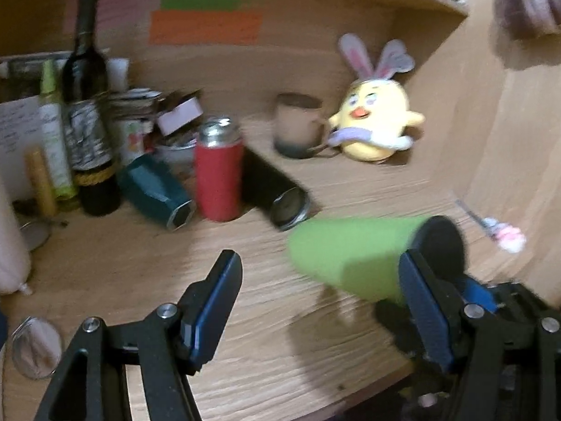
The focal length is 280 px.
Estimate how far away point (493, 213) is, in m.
0.446
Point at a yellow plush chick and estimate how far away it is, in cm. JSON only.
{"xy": [373, 123], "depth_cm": 53.8}
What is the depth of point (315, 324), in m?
0.241
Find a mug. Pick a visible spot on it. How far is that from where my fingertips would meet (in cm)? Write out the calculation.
Where the fingertips would meet: at (320, 256), depth ≈ 13.1 cm
Mug: at (296, 130), depth ≈ 52.8 cm
Forward = object depth − fingertip depth = 52.8 − 13.1 = 39.7 cm
Right of the fingertips ≈ -4.8 cm
Down from the fingertips ≈ -13.4 cm
Total distance = √(forward² + right² + down²) = √(39.7² + (-4.8)² + (-13.4)²) = 42.2 cm
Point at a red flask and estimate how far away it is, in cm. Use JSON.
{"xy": [218, 170], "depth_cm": 31.4}
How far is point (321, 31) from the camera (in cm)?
53.7
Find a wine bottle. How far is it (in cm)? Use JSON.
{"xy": [89, 110], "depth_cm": 24.0}
